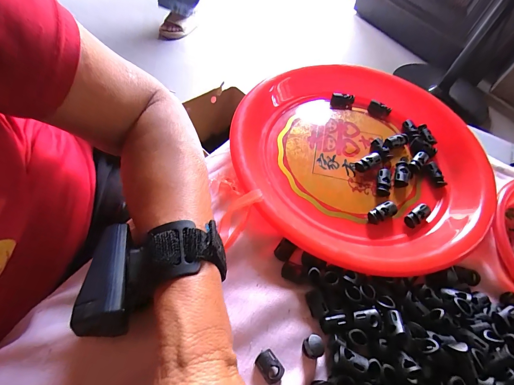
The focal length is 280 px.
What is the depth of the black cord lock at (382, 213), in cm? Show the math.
Opposite edges: (367, 220), (396, 205)
True span ≈ 3.1 cm
Apparent span = √((396 − 367)² + (220 − 205)²) = 33 px
Depth = focal length × true span / apparent span = 280 × 3.1 / 33 = 26.3 cm
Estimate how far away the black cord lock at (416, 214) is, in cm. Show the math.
Opposite edges: (406, 225), (429, 206)
True span ≈ 2.8 cm
Apparent span = √((429 − 406)² + (225 − 206)²) = 30 px
Depth = focal length × true span / apparent span = 280 × 2.8 / 30 = 26.1 cm
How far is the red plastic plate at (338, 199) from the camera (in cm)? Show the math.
Opposite edges: (234, 170), (492, 170)
True span ≈ 26.7 cm
Apparent span = 492 − 234 = 258 px
Depth = focal length × true span / apparent span = 280 × 26.7 / 258 = 29.0 cm
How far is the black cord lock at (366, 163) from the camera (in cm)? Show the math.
Opposite edges: (354, 169), (380, 155)
True span ≈ 3.1 cm
Apparent span = √((380 − 354)² + (169 − 155)²) = 30 px
Depth = focal length × true span / apparent span = 280 × 3.1 / 30 = 28.9 cm
